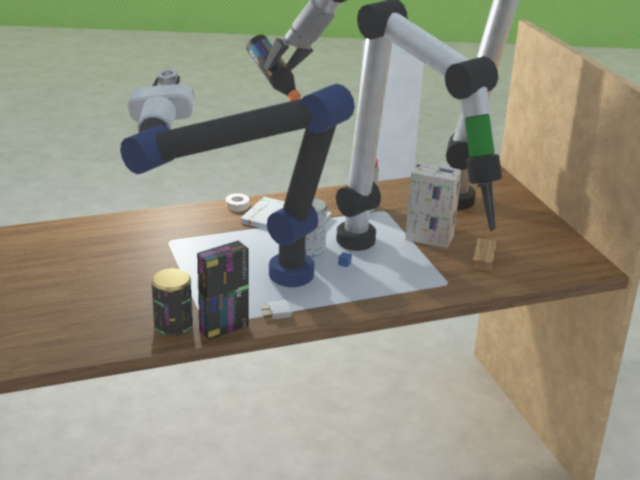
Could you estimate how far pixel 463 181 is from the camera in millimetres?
2327

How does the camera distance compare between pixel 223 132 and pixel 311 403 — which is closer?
pixel 223 132

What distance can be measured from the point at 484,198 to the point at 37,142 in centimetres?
273.8

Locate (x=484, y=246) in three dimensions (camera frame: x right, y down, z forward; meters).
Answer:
(0.360, 0.014, 2.149)

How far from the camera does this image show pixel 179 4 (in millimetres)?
5374

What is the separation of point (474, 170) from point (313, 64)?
10.983 feet

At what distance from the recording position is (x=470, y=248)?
2.186 m

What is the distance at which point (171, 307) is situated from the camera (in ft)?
5.960

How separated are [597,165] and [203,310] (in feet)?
3.081

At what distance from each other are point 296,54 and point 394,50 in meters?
1.412

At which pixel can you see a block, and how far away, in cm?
[484, 254], 211.8 cm

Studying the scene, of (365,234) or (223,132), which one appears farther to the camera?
(365,234)

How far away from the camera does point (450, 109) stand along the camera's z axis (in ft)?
15.009

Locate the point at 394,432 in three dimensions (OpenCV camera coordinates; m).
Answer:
(0.195, 0.505, 2.571)

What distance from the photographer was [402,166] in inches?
150.88

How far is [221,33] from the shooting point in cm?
545.1

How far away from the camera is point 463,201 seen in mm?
2331

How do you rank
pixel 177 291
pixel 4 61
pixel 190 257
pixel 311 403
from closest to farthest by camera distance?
pixel 177 291, pixel 190 257, pixel 311 403, pixel 4 61
